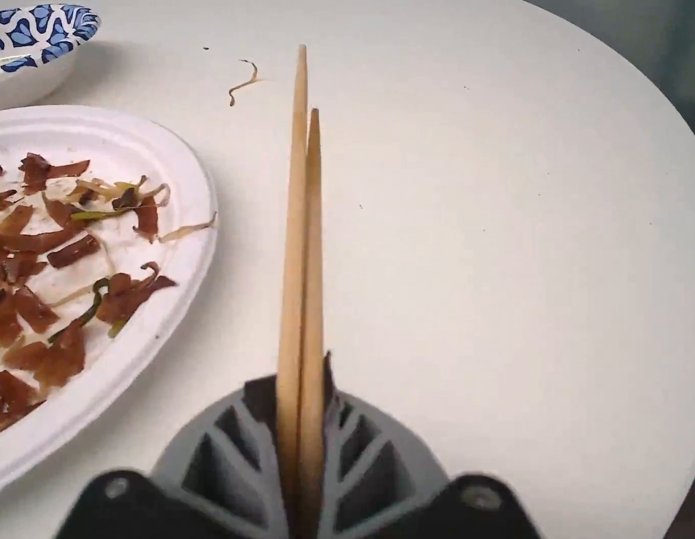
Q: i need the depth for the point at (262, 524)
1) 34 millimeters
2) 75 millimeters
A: 2)
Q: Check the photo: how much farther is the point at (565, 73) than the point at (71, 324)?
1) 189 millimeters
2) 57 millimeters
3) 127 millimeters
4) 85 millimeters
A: 1)
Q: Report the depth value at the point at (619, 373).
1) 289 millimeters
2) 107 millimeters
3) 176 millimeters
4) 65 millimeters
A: 3)
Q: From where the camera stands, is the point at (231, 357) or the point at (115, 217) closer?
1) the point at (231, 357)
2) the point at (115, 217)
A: 1)
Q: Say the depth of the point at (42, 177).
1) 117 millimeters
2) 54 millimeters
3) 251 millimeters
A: 3)
